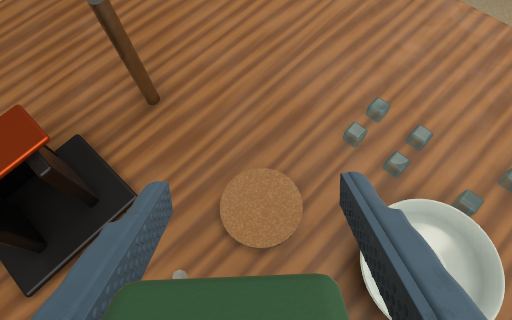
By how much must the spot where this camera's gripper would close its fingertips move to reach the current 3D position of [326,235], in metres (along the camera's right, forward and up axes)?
(0.067, 0.159, -0.055)

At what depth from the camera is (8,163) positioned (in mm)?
268

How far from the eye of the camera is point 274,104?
391mm

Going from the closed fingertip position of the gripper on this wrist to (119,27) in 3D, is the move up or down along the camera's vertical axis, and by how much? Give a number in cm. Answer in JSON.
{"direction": "up", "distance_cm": 12.9}

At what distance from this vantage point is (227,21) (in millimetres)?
448

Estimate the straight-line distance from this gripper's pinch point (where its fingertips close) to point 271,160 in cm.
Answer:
19.6

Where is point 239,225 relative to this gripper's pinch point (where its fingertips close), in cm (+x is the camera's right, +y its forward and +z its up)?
(-1.5, 16.3, -4.6)

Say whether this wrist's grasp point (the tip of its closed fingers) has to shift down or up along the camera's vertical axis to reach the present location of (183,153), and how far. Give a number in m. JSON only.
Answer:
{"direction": "up", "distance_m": 0.023}

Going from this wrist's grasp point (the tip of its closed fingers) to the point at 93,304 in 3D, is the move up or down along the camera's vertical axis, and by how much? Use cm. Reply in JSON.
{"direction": "down", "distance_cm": 2.2}

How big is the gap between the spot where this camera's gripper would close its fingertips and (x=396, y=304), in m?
0.086

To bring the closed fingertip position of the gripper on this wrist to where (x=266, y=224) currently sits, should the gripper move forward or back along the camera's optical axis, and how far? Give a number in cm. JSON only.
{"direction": "forward", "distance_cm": 16.2}

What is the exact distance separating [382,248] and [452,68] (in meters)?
0.369

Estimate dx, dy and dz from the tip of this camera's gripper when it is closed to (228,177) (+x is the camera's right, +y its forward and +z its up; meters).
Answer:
(-0.028, 0.189, -0.002)

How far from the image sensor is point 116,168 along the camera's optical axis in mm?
368

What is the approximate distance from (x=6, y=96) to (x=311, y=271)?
402mm

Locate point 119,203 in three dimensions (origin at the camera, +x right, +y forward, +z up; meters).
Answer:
(-0.134, 0.343, -0.043)

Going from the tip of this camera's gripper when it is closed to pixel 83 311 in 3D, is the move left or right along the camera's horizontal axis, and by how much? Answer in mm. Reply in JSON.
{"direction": "left", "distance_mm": 43}

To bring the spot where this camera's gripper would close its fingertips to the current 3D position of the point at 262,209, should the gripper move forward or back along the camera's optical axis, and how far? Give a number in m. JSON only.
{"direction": "forward", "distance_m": 0.168}

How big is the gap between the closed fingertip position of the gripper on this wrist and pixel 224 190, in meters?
0.181

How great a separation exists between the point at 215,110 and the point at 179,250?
0.156m
